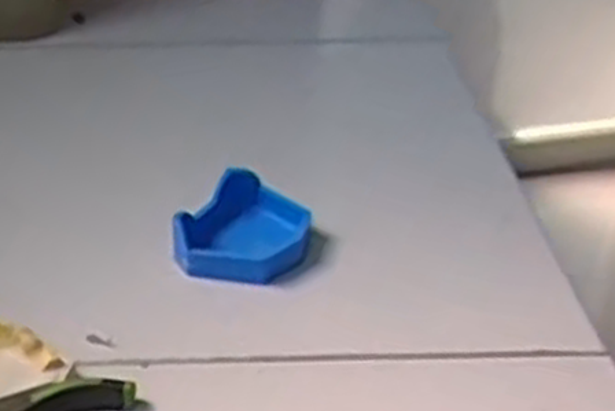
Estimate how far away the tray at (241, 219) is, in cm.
60.0
